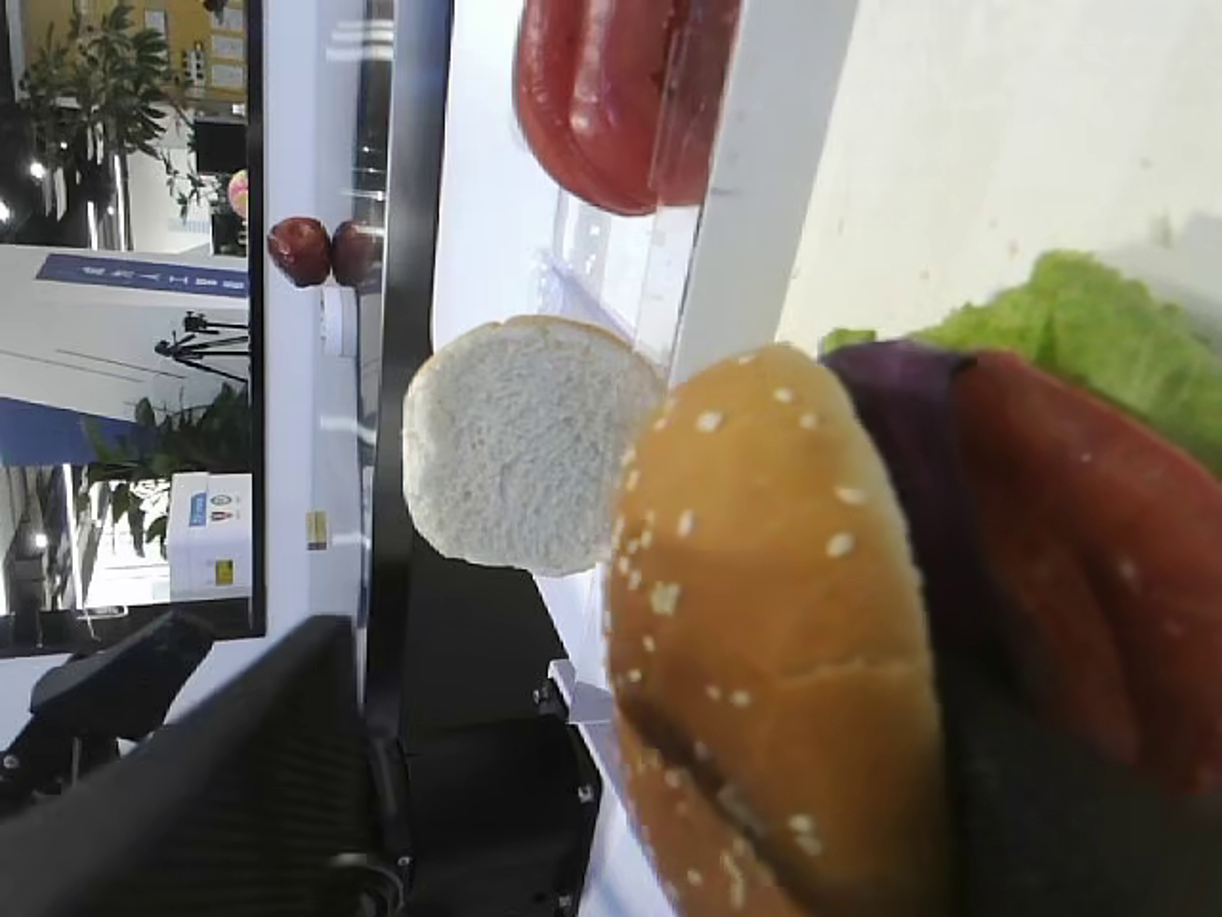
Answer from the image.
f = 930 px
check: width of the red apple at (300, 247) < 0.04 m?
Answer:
nope
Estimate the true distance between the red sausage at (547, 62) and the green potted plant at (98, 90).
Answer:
5.487 m
